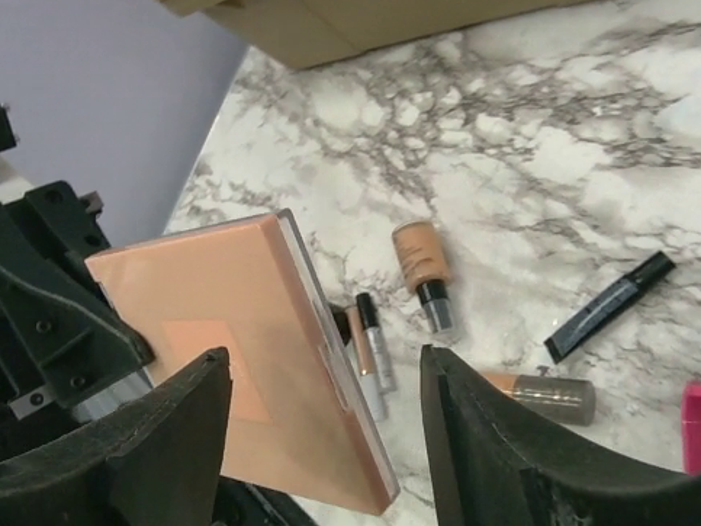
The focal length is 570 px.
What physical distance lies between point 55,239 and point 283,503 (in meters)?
0.346

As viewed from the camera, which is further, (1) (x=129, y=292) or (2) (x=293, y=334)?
(1) (x=129, y=292)

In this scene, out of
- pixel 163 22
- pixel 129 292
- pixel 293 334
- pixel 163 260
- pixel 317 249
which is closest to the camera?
pixel 293 334

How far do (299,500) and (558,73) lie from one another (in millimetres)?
420

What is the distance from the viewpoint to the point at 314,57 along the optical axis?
61.2 cm

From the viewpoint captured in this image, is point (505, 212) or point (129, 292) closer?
point (129, 292)

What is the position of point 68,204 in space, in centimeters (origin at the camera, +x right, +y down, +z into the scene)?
(-13.8, -2.9, 27.8)

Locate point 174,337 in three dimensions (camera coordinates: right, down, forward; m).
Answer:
(-0.062, 0.027, 0.200)

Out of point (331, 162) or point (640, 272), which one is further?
point (331, 162)

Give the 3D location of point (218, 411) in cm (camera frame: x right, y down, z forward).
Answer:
(-3.1, 3.5, 13.4)

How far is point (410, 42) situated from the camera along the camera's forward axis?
561 mm

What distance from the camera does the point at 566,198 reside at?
0.423m

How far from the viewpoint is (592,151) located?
42.0 cm

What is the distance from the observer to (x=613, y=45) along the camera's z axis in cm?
43.3

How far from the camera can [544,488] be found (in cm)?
6.0

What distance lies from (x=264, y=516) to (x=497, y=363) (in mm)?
267

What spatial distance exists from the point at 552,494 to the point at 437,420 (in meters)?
0.070

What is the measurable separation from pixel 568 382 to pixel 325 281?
25.3 centimetres

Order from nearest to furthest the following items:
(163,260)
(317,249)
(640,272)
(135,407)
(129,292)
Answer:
1. (135,407)
2. (163,260)
3. (129,292)
4. (640,272)
5. (317,249)

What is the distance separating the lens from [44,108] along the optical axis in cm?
64.1

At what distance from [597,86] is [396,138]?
0.179m

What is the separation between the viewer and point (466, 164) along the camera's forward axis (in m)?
0.485

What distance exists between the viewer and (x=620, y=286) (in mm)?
367
